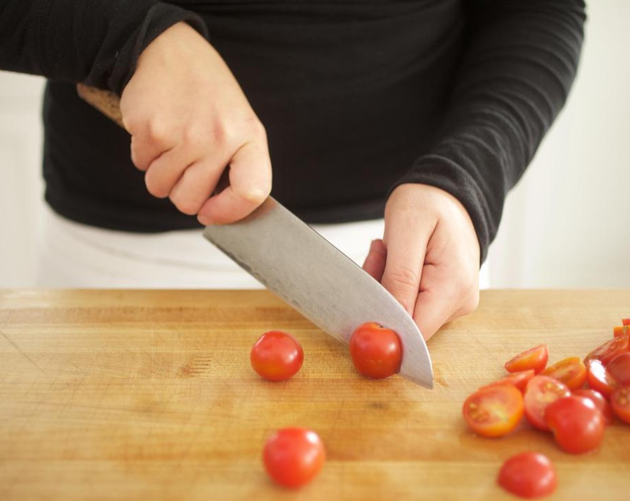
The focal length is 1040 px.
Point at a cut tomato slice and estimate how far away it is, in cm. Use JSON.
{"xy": [494, 410], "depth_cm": 50.4}
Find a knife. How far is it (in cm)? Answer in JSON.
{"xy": [306, 270], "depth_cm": 58.8}
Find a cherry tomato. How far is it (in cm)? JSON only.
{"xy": [293, 456], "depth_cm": 46.8}
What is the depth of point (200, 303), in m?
0.638
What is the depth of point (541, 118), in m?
0.663
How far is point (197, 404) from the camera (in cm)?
53.3
